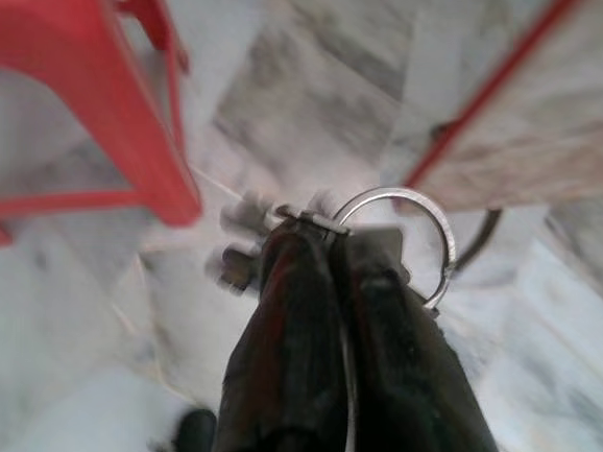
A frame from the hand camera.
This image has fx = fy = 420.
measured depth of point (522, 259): 77.3 cm
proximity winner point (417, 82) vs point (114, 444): point (114, 444)
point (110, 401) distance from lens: 62.5 cm
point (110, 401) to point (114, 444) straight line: 6.0 cm
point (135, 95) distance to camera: 39.6 cm
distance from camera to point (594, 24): 19.9 cm
